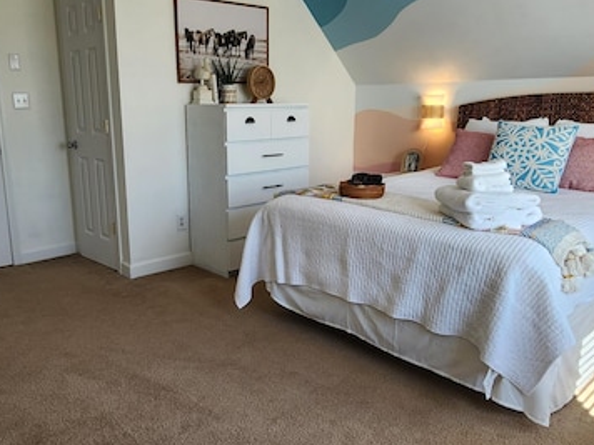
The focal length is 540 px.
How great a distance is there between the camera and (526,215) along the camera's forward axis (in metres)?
2.31

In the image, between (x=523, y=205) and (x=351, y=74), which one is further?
(x=351, y=74)

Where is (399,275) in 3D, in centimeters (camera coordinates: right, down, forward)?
(44, 23, 234)

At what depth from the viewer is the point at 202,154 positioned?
376 cm

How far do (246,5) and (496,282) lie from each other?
116 inches

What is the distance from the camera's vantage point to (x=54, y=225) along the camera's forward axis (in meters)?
4.17

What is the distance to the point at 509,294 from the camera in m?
2.00

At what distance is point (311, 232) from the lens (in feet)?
8.82

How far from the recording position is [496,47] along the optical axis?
3.83 meters

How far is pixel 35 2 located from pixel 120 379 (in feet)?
9.54

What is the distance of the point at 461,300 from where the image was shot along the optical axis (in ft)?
7.03

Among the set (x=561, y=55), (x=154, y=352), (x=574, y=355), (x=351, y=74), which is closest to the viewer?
(x=574, y=355)

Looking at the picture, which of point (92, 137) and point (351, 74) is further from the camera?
point (351, 74)

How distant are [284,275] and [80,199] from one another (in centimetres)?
212

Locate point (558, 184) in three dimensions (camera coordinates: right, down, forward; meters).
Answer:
(1.47, -0.22, 3.12)

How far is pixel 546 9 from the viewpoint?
336cm

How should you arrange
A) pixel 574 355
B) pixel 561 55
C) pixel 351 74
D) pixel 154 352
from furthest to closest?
1. pixel 351 74
2. pixel 561 55
3. pixel 154 352
4. pixel 574 355

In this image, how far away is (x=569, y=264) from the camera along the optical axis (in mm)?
2106

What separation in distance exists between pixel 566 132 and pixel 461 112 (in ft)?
3.84

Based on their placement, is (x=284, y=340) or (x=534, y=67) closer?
(x=284, y=340)

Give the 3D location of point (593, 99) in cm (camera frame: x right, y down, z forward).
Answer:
(193, -81, 360)

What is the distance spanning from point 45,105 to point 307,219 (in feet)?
8.14

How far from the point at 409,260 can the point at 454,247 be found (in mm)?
208
